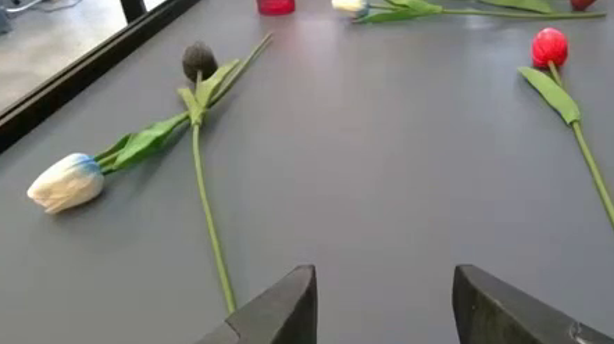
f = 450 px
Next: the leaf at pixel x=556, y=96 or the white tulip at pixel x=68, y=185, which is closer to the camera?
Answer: the white tulip
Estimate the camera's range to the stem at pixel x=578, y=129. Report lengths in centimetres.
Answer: 36 cm
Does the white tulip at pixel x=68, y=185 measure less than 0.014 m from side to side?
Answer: no
